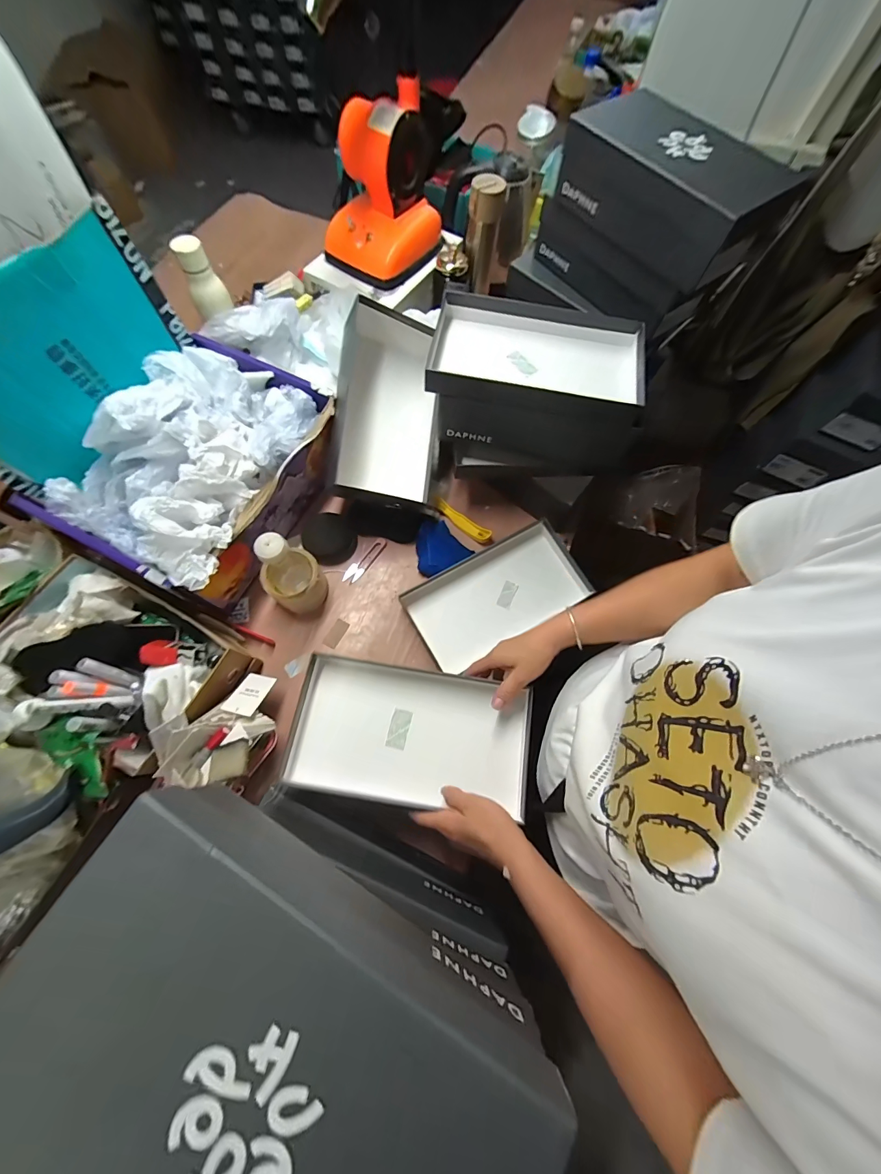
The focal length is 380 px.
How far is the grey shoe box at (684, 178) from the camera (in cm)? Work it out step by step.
Endpoints: (571, 118), (777, 221)
Physical span ≈ 33.9 cm
Span in pixels = √((777 − 571)² + (221 − 118)²) = 230 px
Distance from the camera = focal length × physical span / span in pixels = 380 × 33.9 / 230 = 56.0 cm
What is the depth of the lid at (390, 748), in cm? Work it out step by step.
Endpoints: (294, 719), (526, 758)
Physical span ≈ 31.2 cm
Span in pixels = √((526 − 294)² + (758 − 719)²) = 235 px
Distance from the camera = focal length × physical span / span in pixels = 380 × 31.2 / 235 = 50.5 cm
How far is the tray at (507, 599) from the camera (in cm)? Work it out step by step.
Endpoints: (422, 639), (568, 553)
Physical span ≈ 29.6 cm
Span in pixels = √((568 − 422)² + (639 − 553)²) = 169 px
Distance from the camera = focal length × physical span / span in pixels = 380 × 29.6 / 169 = 66.6 cm
